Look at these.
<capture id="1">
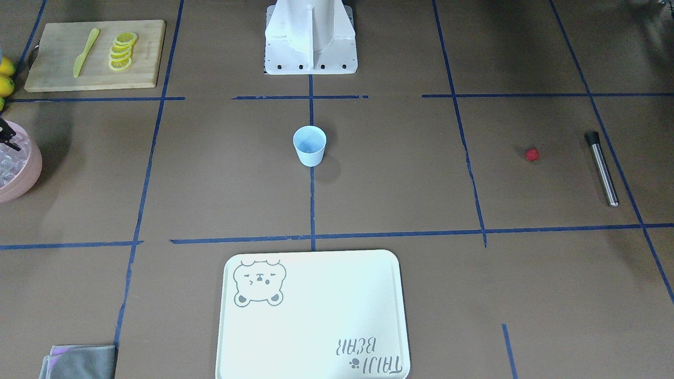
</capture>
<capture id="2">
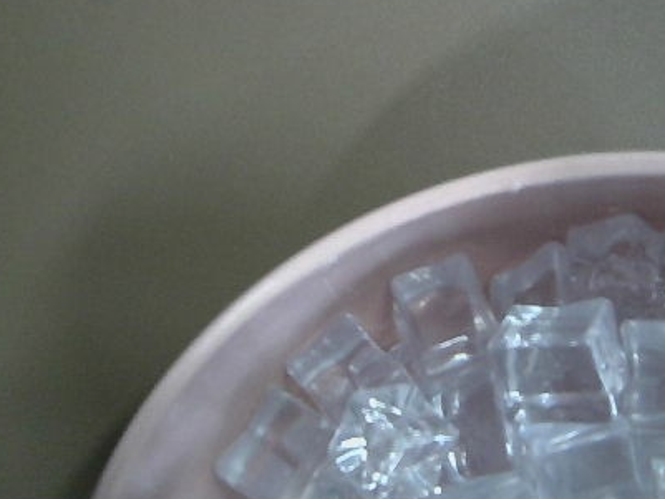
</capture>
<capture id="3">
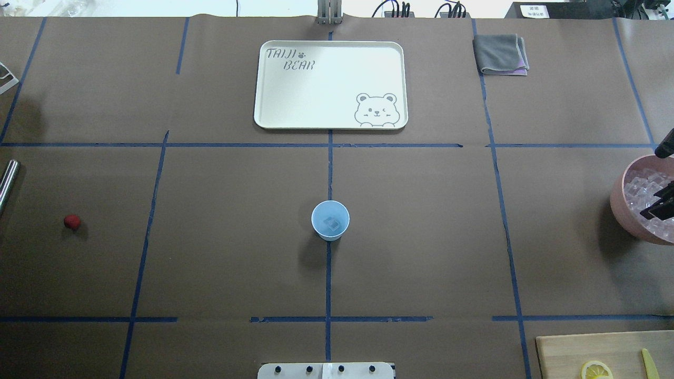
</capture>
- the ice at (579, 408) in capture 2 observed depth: 6.4 inches.
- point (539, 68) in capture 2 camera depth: 8.1 inches.
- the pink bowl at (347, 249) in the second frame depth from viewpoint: 4.9 inches.
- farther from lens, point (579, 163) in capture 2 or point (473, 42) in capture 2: Point (473, 42) in capture 2.
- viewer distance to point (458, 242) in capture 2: 7.1 inches.
